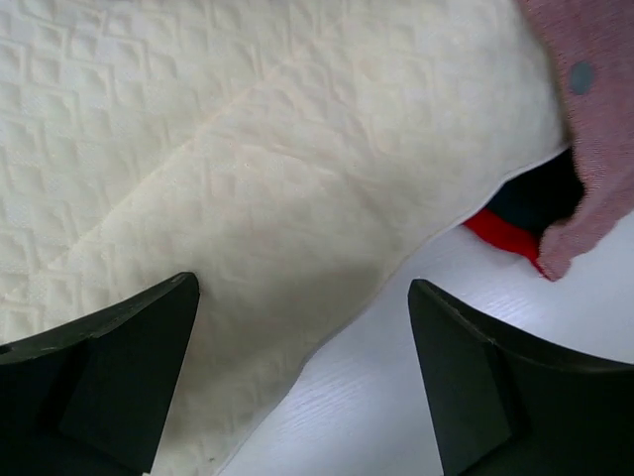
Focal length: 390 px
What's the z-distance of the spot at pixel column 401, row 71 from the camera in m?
roughly 0.155 meters
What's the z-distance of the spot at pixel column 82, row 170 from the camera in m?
roughly 0.142 meters
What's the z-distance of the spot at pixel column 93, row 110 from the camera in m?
roughly 0.142 meters
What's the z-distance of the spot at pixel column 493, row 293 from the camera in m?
roughly 0.244 meters
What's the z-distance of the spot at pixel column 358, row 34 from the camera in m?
roughly 0.155 meters
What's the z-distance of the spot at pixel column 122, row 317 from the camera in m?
roughly 0.100 meters
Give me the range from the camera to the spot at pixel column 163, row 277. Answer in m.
roughly 0.146 meters
